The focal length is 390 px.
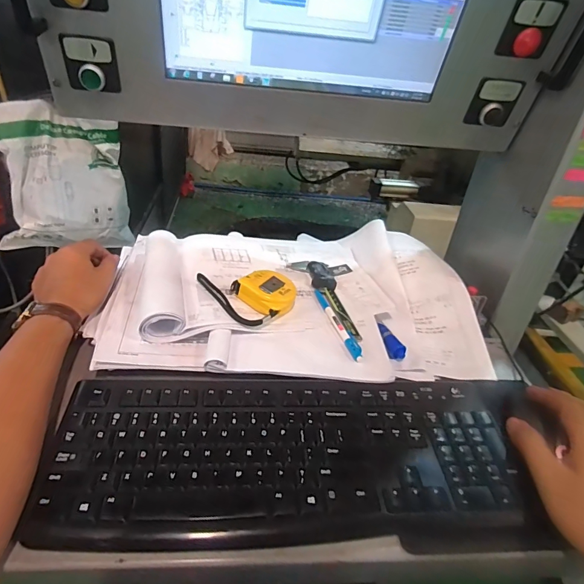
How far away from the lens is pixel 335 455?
37.1 centimetres

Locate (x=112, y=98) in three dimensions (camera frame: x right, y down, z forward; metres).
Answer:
(-0.222, -0.240, 0.454)

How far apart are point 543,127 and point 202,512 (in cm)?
59.6

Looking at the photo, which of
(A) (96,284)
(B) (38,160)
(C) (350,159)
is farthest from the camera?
(C) (350,159)

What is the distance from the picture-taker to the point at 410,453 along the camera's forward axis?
384 millimetres

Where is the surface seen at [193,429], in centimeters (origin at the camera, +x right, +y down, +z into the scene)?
(-9.5, 13.2, 37.4)

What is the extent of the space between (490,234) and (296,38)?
0.404m

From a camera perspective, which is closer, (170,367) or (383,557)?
(383,557)

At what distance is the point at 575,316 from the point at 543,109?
2.991ft

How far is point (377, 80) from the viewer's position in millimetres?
483

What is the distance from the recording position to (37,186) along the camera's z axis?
63.9cm

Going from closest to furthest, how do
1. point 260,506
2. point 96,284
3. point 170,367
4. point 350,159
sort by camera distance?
point 260,506, point 170,367, point 96,284, point 350,159

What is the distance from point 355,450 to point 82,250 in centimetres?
40.9

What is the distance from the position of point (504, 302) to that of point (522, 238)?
0.097 meters

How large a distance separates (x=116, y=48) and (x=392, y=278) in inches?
18.99

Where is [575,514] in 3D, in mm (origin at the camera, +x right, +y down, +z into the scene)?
(234, 184, 343)

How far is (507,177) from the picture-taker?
57.8cm

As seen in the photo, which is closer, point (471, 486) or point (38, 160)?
point (471, 486)

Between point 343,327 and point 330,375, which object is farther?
point 343,327

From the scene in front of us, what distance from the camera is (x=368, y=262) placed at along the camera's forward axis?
647 millimetres

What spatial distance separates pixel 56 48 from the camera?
1.349 feet

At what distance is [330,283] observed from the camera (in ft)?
1.886

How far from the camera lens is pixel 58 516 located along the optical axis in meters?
0.309
